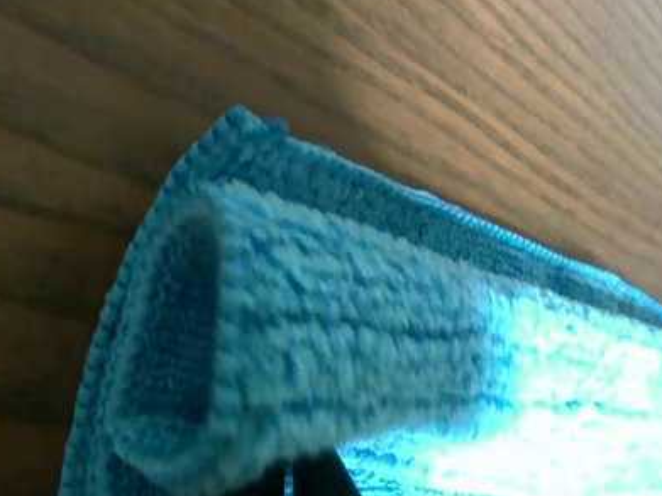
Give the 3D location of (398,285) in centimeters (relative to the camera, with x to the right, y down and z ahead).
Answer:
(1.1, 0.6, 9.2)

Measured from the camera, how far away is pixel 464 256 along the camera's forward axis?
0.423 feet

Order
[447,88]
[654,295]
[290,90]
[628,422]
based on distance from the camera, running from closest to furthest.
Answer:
[290,90] → [447,88] → [628,422] → [654,295]

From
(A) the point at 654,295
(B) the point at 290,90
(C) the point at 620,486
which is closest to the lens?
(B) the point at 290,90

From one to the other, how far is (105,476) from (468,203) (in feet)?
0.318

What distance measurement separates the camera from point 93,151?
72 millimetres

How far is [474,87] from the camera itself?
0.426 feet

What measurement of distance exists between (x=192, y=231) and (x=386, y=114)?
55 millimetres

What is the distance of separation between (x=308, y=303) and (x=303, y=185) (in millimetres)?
27

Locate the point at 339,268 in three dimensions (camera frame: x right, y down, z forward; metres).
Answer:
(0.001, 0.003, 0.082)

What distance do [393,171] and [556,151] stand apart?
0.068 m

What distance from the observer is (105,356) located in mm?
74

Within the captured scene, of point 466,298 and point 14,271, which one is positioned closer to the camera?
point 14,271

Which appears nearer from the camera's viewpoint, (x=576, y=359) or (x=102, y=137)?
(x=102, y=137)

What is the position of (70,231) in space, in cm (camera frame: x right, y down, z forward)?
(-3.5, -0.2, 7.1)

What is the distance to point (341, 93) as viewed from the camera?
0.335 ft

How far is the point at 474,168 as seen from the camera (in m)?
0.134

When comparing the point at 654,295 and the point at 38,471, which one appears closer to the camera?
the point at 38,471

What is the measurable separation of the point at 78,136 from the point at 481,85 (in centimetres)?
9.4

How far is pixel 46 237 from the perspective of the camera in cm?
6.9

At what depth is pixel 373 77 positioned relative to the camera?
0.352 feet

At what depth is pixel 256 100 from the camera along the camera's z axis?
0.294ft

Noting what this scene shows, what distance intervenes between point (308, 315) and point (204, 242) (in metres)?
0.017
